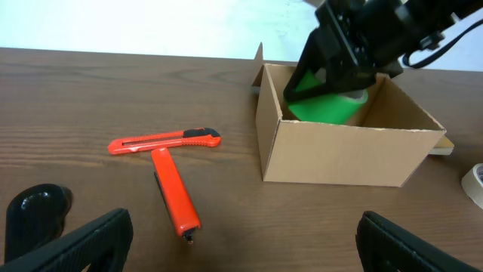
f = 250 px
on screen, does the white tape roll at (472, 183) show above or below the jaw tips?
above

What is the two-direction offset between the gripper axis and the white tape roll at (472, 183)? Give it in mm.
right 303 millimetres; down 126 millimetres

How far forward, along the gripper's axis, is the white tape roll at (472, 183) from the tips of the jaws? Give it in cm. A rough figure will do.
19 centimetres

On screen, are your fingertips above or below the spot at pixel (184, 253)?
above

